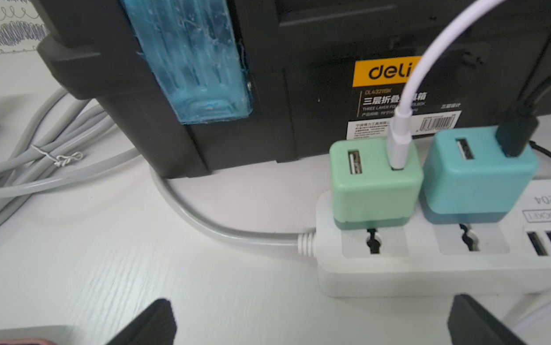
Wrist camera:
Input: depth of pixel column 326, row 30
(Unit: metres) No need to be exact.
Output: 0.15
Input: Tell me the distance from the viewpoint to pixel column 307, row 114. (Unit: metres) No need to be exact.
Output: 0.20
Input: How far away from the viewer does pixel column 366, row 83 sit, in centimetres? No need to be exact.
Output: 18
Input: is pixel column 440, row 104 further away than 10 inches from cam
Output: No
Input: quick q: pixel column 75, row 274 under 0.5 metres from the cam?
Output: Yes
